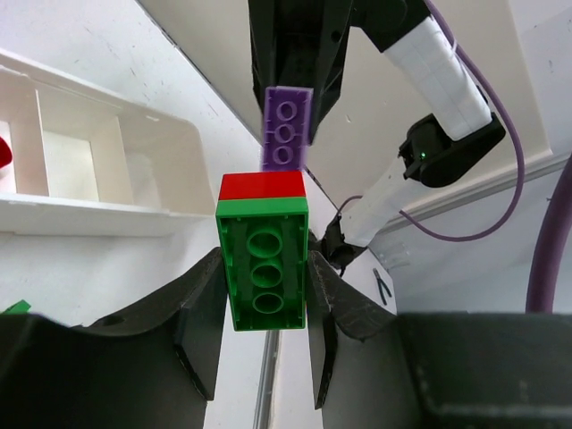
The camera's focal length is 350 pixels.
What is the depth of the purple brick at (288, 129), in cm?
23.3
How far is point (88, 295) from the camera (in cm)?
37.3
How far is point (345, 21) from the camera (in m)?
0.254
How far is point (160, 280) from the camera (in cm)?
45.8
